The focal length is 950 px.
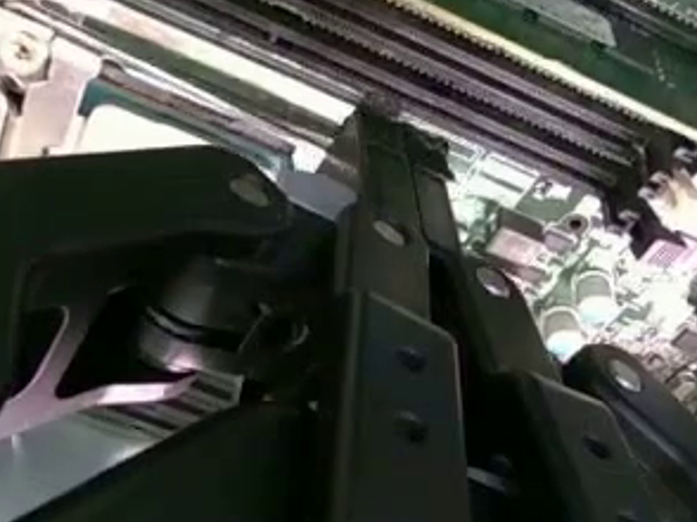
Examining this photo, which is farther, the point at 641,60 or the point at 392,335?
the point at 641,60

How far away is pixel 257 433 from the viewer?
0.083 meters

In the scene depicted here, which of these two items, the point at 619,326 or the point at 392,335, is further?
the point at 619,326

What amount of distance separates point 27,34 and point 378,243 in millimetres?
90

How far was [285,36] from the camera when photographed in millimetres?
165

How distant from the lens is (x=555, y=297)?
209 millimetres

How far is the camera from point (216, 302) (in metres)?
0.108

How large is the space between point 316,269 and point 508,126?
0.072 metres

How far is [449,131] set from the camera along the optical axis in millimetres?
181

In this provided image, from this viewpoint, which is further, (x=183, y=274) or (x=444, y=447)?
(x=183, y=274)

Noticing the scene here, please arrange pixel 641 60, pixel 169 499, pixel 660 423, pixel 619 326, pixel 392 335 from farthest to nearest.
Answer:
pixel 619 326 > pixel 641 60 > pixel 660 423 > pixel 392 335 > pixel 169 499

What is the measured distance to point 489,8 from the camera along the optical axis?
13.5 centimetres

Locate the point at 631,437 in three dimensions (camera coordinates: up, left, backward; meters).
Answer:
(-0.021, -0.033, -0.113)

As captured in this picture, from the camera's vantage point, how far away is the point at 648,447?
112mm

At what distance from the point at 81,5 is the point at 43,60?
1.2 cm

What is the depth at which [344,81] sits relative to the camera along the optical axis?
0.171 meters

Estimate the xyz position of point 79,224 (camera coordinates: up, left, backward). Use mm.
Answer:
(4, 27, -92)

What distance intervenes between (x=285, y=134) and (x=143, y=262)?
0.085 m

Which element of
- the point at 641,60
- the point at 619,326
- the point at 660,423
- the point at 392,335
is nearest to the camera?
the point at 392,335

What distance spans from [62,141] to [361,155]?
0.241 feet

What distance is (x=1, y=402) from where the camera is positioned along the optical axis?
7.2 cm

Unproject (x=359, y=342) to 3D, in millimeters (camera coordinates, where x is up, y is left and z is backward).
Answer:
(-8, -1, -89)

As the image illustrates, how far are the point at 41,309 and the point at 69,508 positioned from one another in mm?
32
